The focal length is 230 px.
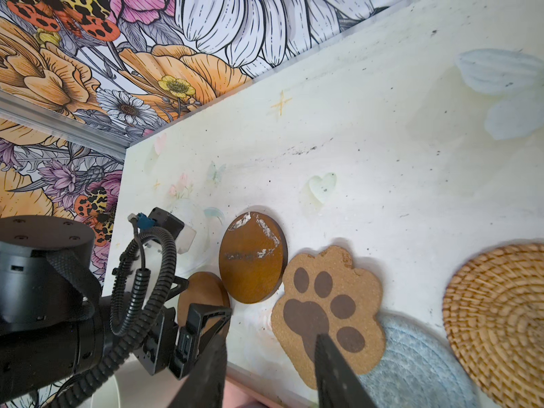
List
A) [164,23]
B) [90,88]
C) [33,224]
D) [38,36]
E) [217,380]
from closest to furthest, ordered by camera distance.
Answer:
1. [217,380]
2. [33,224]
3. [164,23]
4. [38,36]
5. [90,88]

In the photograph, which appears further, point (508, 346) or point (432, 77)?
point (432, 77)

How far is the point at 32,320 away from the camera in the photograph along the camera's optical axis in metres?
0.159

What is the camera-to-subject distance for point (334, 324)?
0.214 meters

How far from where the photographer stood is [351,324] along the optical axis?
20.5 cm

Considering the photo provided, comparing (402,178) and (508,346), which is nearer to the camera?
(508,346)

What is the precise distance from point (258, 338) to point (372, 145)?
24.1 centimetres

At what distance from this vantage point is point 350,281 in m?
0.214

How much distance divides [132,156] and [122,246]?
22.2 centimetres

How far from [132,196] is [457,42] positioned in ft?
2.053

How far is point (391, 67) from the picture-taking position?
0.796ft

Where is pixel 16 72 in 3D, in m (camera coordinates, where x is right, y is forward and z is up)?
(-0.469, 0.425, 0.225)

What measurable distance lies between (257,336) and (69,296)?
19.0 cm

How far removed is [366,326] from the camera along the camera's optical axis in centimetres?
19.7

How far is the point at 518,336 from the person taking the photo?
15.1 cm

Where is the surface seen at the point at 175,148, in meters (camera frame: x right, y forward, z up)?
(-0.201, 0.477, 0.107)

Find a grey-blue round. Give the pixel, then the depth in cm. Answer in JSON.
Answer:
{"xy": [416, 367], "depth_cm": 17.8}

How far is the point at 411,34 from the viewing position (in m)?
0.238
